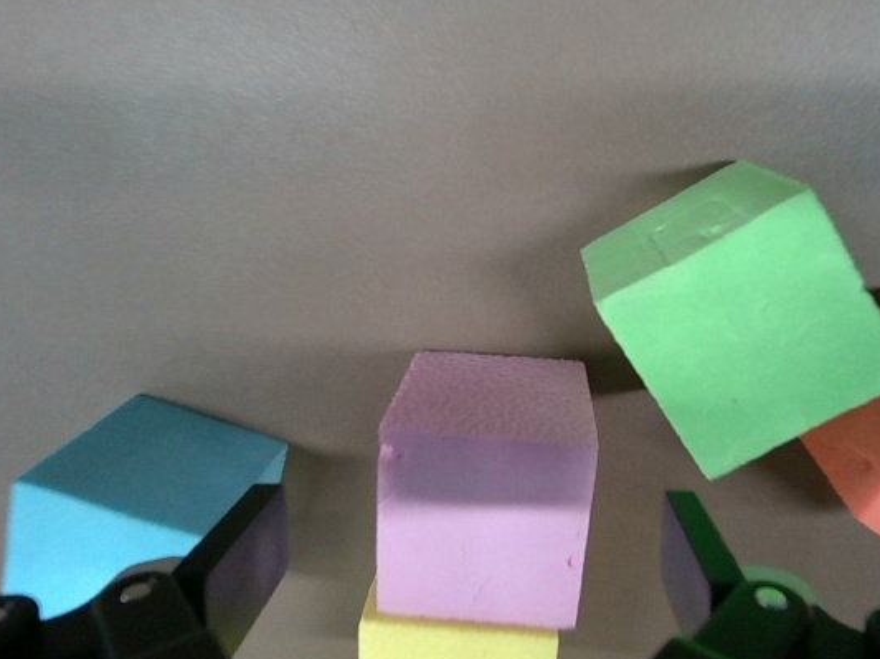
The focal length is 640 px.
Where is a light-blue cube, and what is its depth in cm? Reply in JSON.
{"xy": [126, 496], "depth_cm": 19.3}
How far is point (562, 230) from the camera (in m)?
0.216
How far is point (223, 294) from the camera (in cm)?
22.8
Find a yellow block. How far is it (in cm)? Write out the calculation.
Location: (395, 644)
Edge pixels: (359, 627), (524, 627)
Size in pixels = 524 - 359 = 165 px
True size ~ 4.9 cm
Depth = focal length * true size / size in pixels = 640 * 4.9 / 165 = 19.0 cm
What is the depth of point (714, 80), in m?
0.201
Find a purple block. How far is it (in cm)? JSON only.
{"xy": [489, 438], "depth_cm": 17.2}
